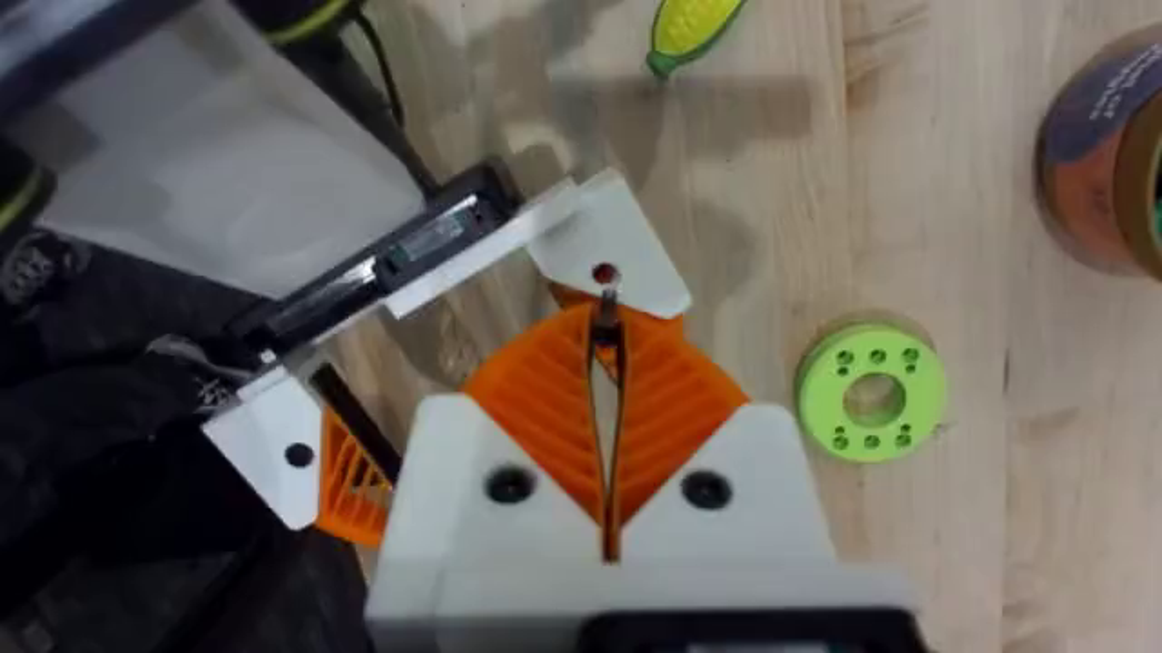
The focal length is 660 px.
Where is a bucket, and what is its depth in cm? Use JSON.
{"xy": [1099, 173], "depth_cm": 32.8}
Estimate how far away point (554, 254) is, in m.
0.227
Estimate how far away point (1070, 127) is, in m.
0.352
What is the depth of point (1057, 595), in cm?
47.7
